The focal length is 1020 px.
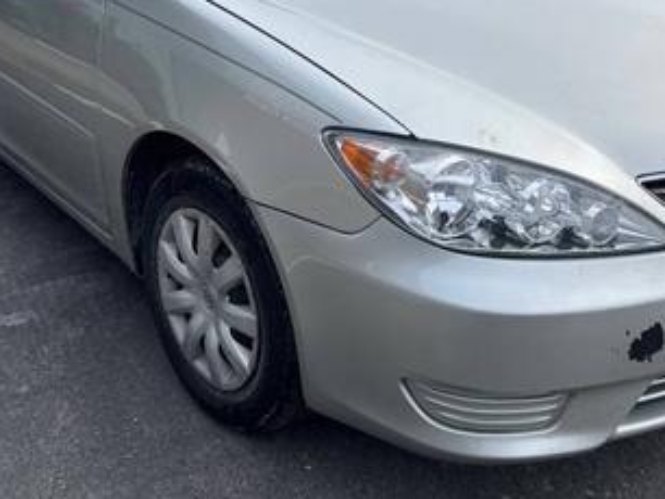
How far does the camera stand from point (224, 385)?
101 inches

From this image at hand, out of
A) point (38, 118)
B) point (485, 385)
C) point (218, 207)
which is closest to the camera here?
point (485, 385)

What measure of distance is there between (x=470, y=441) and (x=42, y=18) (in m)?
1.78

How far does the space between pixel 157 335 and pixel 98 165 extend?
1.83ft

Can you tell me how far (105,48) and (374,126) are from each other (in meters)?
0.99

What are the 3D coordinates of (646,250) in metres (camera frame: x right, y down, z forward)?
(0.62, 0.00, 1.98)

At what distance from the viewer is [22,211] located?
400 cm

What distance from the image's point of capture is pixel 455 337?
1924mm

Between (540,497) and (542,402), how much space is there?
0.47m

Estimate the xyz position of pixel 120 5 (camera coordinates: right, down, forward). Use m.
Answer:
(-0.54, -0.62, 2.62)

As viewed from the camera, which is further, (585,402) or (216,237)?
(216,237)

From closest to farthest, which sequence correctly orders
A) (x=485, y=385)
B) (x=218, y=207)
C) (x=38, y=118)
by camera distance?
(x=485, y=385)
(x=218, y=207)
(x=38, y=118)

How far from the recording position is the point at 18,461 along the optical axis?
102 inches

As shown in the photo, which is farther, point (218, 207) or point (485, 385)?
point (218, 207)

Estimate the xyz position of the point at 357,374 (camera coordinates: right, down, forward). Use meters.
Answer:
(0.05, 0.26, 2.13)

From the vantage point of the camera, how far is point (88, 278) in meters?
3.47

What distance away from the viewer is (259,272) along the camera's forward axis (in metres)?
2.29

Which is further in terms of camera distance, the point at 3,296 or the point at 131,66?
the point at 3,296

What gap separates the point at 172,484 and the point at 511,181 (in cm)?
111

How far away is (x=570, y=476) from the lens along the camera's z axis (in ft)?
8.05

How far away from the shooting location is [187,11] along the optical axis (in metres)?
2.42

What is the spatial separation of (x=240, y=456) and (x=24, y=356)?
835 mm

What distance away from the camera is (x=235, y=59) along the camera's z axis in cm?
226
